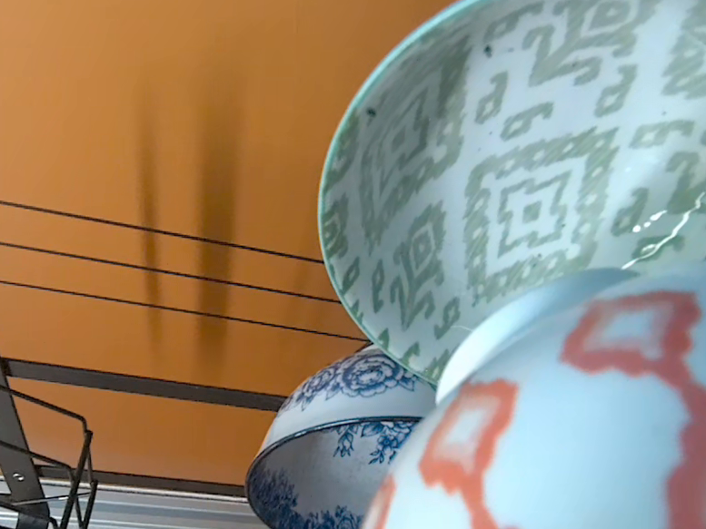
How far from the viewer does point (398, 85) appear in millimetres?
136

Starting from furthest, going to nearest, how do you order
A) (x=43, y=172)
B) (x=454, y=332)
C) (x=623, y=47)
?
(x=43, y=172)
(x=454, y=332)
(x=623, y=47)

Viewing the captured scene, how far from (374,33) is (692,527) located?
0.870ft

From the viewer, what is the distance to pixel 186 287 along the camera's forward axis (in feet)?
1.353

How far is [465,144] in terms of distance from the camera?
0.584 ft

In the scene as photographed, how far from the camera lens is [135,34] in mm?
287

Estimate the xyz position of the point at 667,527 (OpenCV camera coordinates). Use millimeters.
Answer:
(26, 20, 49)

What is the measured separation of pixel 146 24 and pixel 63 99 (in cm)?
6.3

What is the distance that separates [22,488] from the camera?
33.9cm

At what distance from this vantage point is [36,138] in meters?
0.328

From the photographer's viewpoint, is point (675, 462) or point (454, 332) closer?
point (675, 462)

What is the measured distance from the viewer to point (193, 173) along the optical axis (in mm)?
344

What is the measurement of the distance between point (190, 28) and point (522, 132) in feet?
0.571

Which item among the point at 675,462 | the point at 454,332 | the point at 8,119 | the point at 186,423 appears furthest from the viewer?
the point at 186,423

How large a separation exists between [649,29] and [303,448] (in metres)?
0.183

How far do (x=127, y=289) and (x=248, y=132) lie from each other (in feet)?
0.509

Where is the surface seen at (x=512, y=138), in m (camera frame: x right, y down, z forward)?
(0.046, -0.033, 0.178)

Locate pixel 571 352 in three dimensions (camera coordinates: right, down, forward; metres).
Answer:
(0.025, 0.009, 0.068)

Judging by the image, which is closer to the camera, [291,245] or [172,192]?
[172,192]

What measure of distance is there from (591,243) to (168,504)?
606 millimetres

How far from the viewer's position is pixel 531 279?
193 millimetres

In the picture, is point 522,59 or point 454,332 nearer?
point 522,59

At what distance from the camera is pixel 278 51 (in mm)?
292
